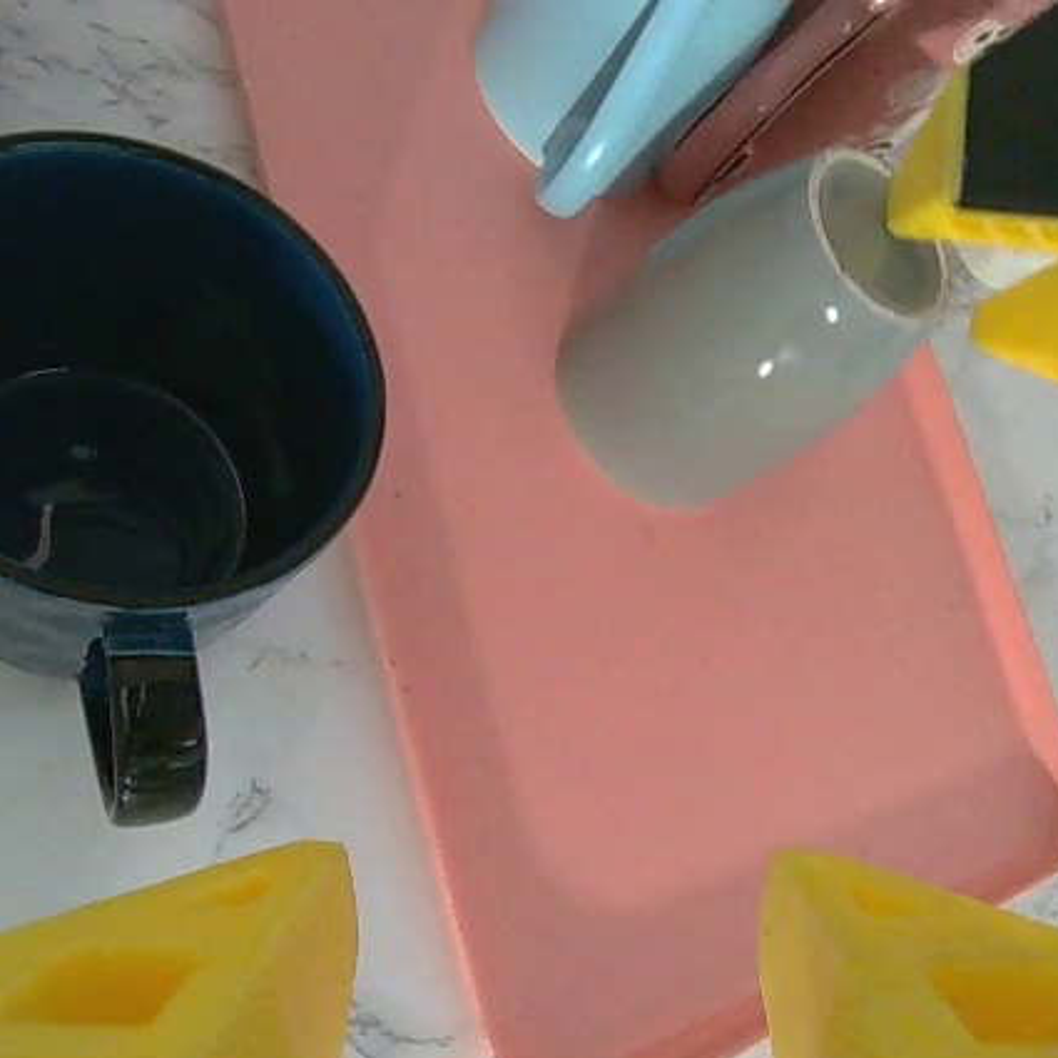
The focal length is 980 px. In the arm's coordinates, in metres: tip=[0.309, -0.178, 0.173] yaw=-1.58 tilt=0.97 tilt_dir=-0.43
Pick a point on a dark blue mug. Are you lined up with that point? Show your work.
Dark blue mug: pixel (103, 372)
Spot straight below the gripper: (213, 916)
Error right in the image ≈ -0.044 m
Error up in the image ≈ 0.125 m
Image right, in the arm's axes = (cos(yaw), sin(yaw)) = (cos(-1.58), sin(-1.58)) = (-0.009, -1.000)
Image up, in the arm's axes = (-sin(yaw), cos(yaw)) = (1.000, -0.009)
Move = error right * image right + error up * image up = -0.044 * (-0.009, -1.000) + 0.125 * (1.000, -0.009) = (0.125, 0.043) m
Target = tip + move = (0.309, -0.178) + (0.125, 0.043) = (0.434, -0.135) m
Length of the move = sqrt(0.125^2 + 0.043^2) = 0.132 m
Lined up (within 0.02 m)? 0.132 >= 0.02, so no
